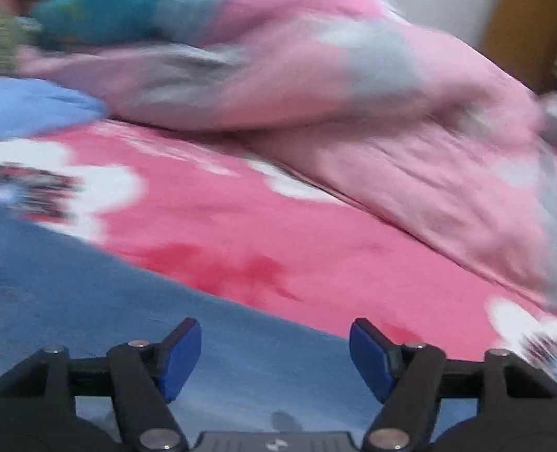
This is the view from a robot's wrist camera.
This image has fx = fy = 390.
> What's the distance from my viewpoint to the surface at (x=49, y=393)?
about 6.7 centimetres
> Measure the surface at (x=336, y=218) to the surface at (x=388, y=132), straight line.
about 20.2 centimetres
> I need to know which of the surface at (x=143, y=222) and the surface at (x=504, y=195) is farther from the camera.
the surface at (x=504, y=195)
> Which is nearer in depth, the surface at (x=388, y=132) or the surface at (x=493, y=210)?
the surface at (x=493, y=210)
